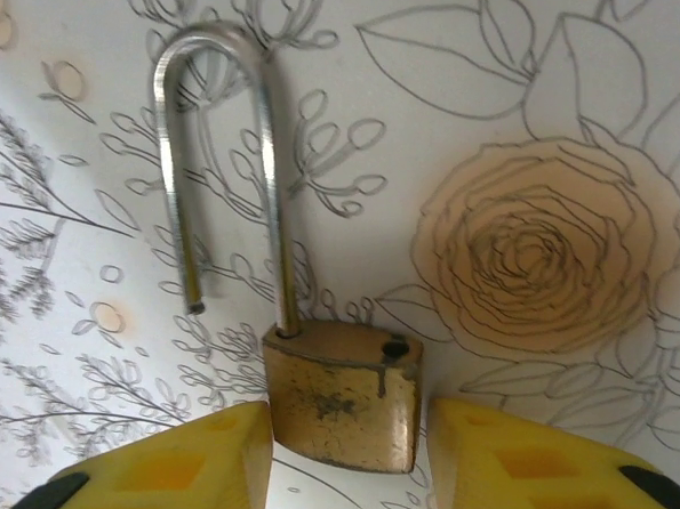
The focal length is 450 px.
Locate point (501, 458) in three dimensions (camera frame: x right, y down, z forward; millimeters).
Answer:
(26, 32, 70)

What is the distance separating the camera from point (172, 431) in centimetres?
7.7

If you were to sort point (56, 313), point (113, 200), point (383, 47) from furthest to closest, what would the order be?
point (56, 313)
point (113, 200)
point (383, 47)

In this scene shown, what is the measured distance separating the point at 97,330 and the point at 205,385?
3.1 cm

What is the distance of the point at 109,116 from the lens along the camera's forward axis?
8.5 cm

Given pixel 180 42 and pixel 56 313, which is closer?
pixel 180 42

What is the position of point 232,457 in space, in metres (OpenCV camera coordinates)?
(-0.016, 0.031, 0.068)

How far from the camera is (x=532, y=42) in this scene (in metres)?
0.060

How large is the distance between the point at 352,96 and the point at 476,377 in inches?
2.22

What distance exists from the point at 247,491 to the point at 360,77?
6.9 cm

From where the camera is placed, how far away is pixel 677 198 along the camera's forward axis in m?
0.062

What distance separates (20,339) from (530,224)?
135 mm

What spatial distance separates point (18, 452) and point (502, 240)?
0.174 meters

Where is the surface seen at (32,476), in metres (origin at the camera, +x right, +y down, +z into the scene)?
(-0.109, 0.079, 0.158)

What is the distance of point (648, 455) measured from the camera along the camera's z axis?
0.081 metres

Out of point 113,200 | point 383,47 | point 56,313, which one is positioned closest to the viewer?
point 383,47

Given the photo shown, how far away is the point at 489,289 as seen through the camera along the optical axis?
3.02 inches

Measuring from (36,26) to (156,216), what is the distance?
0.130ft

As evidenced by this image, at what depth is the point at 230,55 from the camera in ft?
0.238

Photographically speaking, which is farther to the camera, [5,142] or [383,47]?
[5,142]

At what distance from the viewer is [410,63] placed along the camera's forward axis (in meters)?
0.065

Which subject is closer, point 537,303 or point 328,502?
point 537,303

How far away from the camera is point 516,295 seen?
0.076 metres
